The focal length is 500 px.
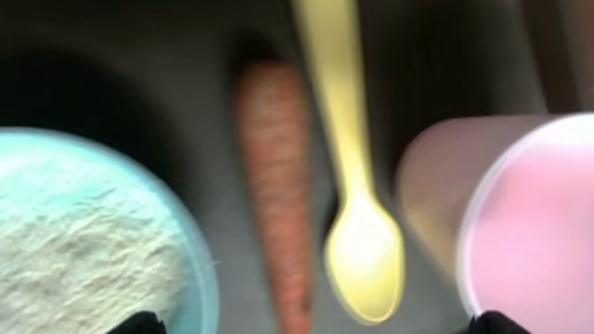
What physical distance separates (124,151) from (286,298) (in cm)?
8.9

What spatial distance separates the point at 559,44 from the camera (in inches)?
8.75

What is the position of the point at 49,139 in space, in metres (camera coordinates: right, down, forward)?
(-0.078, -0.009, 0.159)

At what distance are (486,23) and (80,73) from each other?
172 mm

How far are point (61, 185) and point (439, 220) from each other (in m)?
0.137

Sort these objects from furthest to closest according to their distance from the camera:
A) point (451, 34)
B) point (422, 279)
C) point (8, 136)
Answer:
point (422, 279) > point (451, 34) > point (8, 136)

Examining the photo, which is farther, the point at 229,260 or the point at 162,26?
the point at 229,260

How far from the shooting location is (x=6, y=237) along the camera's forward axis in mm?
189

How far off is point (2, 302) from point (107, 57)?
0.338 feet

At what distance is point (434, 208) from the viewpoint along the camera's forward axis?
0.168m

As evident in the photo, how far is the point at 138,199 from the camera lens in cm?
19.1

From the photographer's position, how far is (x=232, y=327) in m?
0.224

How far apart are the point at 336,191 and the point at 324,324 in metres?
0.063

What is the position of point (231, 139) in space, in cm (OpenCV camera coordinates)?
(-2.7, -1.1, 20.8)

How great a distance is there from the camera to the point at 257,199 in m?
0.194

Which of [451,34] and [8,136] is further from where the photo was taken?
[451,34]

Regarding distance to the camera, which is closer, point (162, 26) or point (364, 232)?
point (162, 26)

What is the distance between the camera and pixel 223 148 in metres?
0.209

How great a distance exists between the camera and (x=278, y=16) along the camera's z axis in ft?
0.662

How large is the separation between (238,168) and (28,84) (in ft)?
0.285

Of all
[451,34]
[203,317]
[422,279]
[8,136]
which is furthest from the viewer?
[422,279]

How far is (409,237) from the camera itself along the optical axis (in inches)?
9.01

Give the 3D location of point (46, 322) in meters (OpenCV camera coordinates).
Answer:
(-0.098, 0.061, 0.197)
